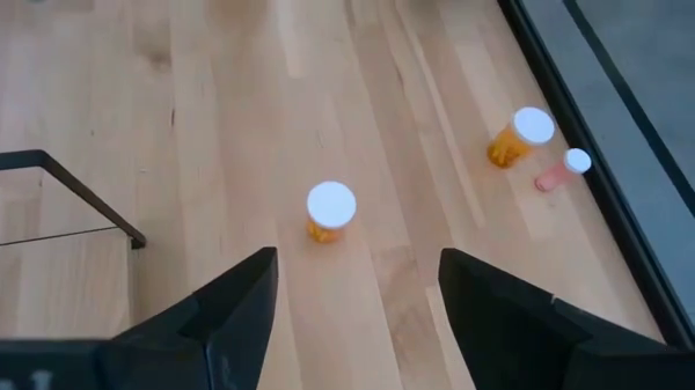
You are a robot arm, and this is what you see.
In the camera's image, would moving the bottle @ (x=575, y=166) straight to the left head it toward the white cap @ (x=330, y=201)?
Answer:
yes
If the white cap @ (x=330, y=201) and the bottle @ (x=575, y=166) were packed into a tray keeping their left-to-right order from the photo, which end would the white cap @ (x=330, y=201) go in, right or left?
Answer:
left
